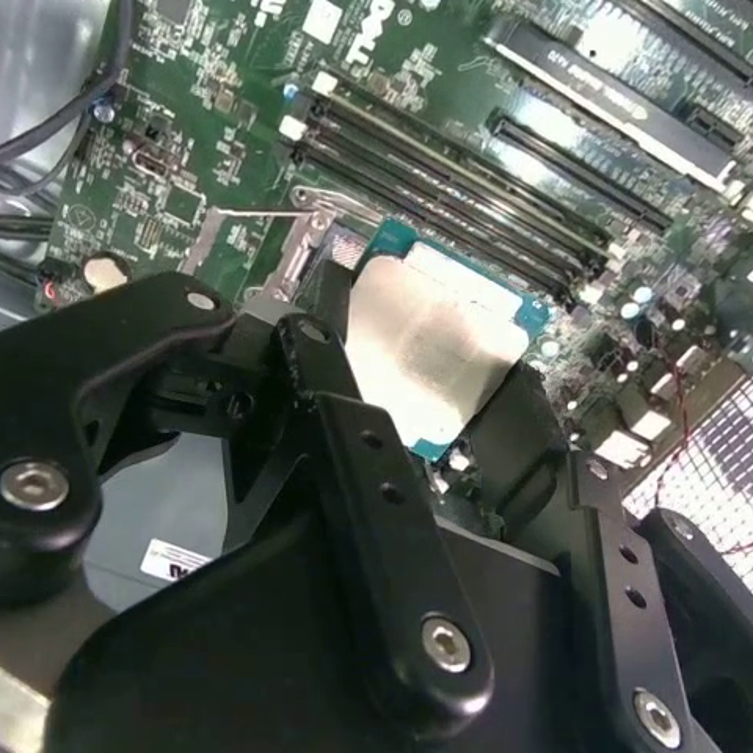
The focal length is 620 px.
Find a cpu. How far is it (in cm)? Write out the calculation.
Pixel: (440, 349)
Edge pixels: (352, 287), (497, 389)
Size in the image = sqrt((497 - 352)^2 + (389 - 287)^2) = 177 px
Real size ≈ 4.3 cm
Distance from the camera = focal length * real size / size in the image = 620 * 4.3 / 177 = 15.1 cm
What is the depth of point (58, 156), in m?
0.283
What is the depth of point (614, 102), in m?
0.187
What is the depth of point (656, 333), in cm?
29.9
